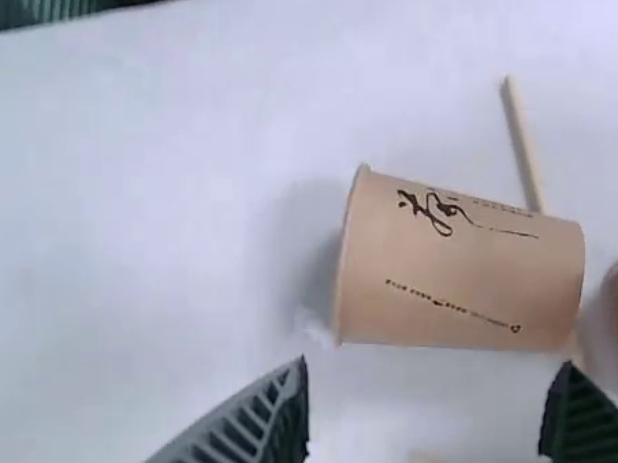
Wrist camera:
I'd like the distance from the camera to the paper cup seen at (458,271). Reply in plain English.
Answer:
Relative to the camera, the paper cup seen at (458,271) sits at a depth of 201 mm.
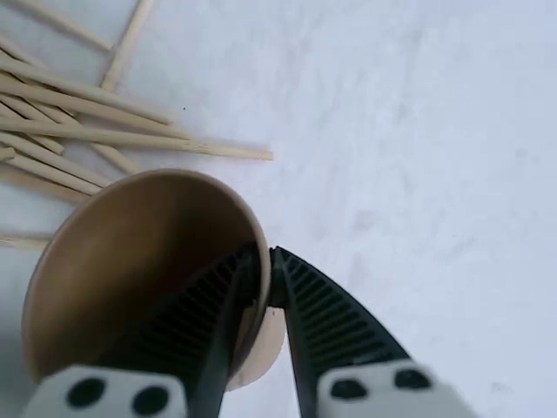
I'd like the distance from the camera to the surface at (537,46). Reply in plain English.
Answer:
Relative to the camera, the surface at (537,46) sits at a depth of 193 mm.
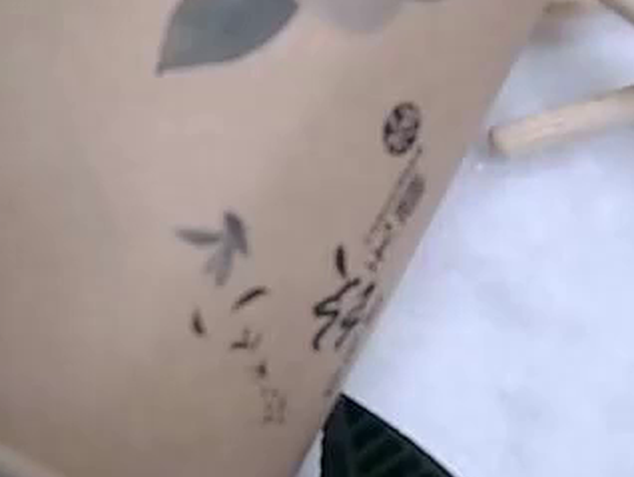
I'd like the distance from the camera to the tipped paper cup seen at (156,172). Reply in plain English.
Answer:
Relative to the camera, the tipped paper cup seen at (156,172) sits at a depth of 87 mm.
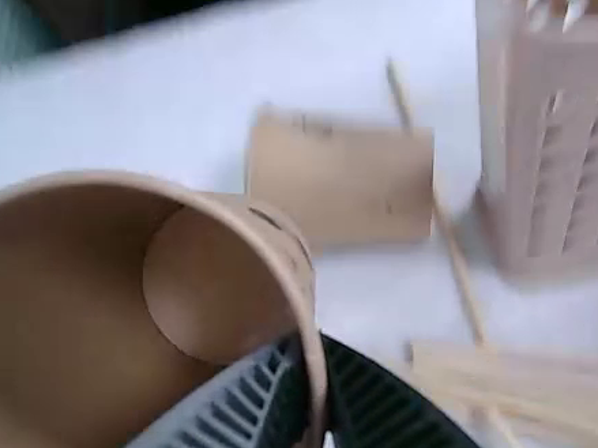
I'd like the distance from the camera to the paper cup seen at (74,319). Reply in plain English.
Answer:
Relative to the camera, the paper cup seen at (74,319) sits at a depth of 170 mm.
